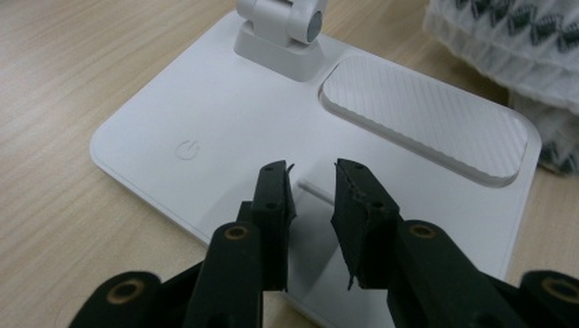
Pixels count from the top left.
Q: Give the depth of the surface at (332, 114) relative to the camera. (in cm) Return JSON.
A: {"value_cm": 13.3}
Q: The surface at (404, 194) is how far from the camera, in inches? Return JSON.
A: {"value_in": 4.5}
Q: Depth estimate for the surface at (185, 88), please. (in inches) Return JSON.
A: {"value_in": 5.6}
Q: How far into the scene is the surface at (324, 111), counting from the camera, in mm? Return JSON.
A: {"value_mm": 134}
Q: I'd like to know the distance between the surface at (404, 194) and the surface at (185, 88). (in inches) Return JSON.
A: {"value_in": 4.4}
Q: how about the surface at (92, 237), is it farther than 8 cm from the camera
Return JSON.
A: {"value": true}
